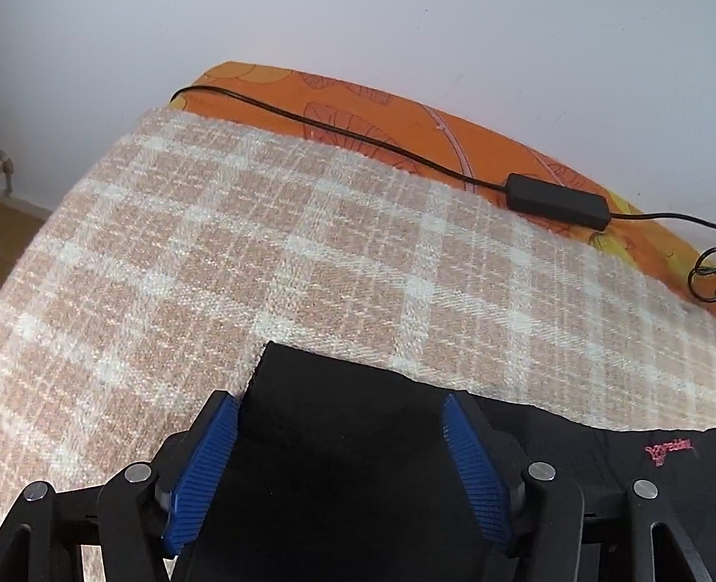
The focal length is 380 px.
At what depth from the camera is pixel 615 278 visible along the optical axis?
0.614ft

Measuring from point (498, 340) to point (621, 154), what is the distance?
0.190 metres

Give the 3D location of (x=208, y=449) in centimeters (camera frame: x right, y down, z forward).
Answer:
(-3.7, 3.9, 8.4)

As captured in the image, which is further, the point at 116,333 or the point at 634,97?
the point at 634,97

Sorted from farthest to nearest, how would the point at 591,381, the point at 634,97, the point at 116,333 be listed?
the point at 634,97, the point at 591,381, the point at 116,333

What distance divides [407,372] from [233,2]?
0.255 meters

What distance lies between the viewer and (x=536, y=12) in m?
0.156

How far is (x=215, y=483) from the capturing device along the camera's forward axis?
0.085 metres

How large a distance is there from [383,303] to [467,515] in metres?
0.085

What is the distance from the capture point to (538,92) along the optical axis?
0.655 ft

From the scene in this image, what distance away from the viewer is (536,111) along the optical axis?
0.211m

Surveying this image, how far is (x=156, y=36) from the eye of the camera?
221mm

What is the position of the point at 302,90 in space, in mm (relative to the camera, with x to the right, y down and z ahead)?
(-35, -130, 220)

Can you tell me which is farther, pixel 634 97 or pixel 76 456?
pixel 634 97

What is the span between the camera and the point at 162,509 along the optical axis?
61 millimetres

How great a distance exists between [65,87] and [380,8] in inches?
13.50

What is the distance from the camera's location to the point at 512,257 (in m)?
0.175

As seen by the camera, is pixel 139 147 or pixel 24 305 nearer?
pixel 24 305

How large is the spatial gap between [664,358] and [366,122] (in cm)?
22.8

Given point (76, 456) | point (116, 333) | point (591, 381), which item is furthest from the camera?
point (591, 381)

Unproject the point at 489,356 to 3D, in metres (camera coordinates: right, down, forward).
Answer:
(0.052, 0.026, 0.144)

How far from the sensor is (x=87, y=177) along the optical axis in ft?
0.497

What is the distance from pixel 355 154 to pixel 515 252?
96mm
